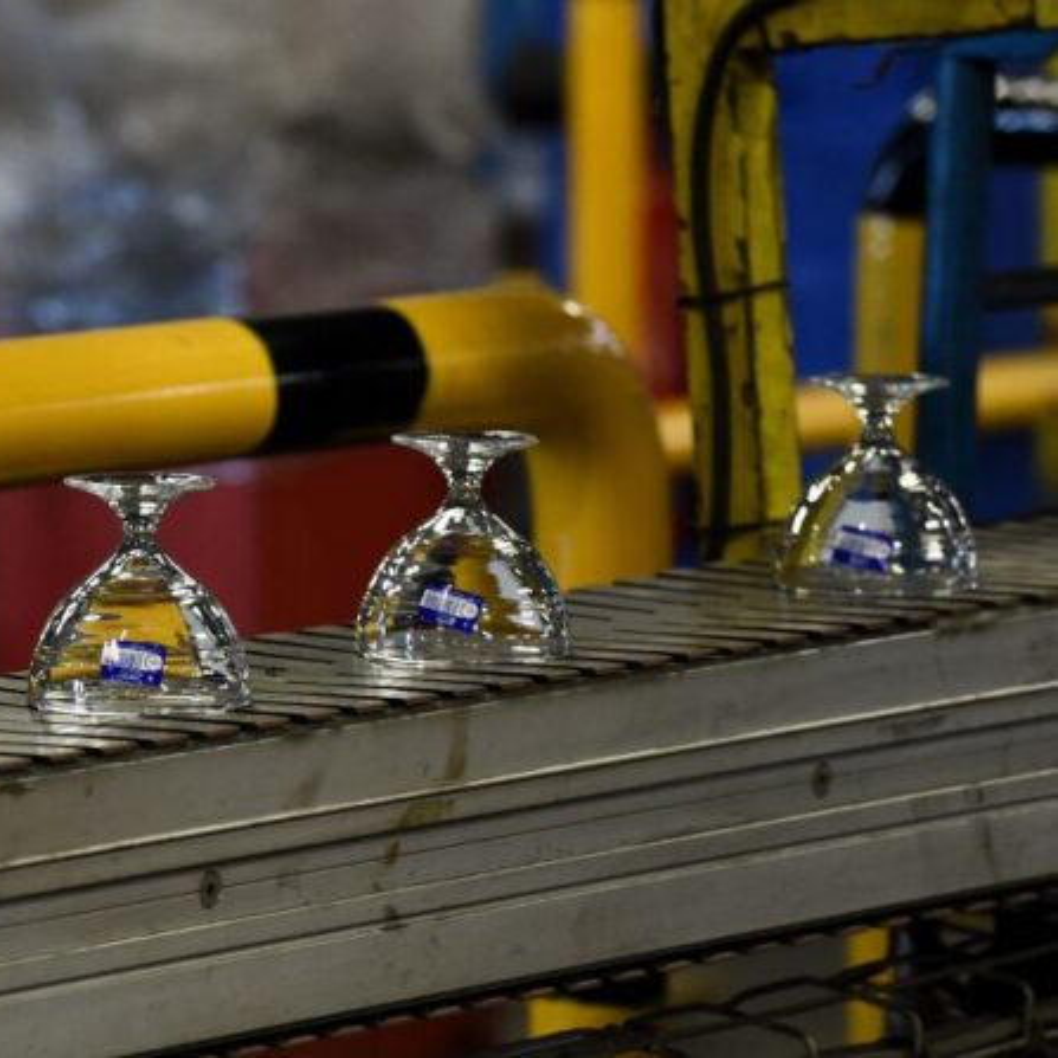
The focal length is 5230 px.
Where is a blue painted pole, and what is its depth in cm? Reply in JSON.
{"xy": [955, 266], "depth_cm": 292.7}
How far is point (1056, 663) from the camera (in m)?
2.468
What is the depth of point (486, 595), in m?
2.388
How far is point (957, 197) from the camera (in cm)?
294.7
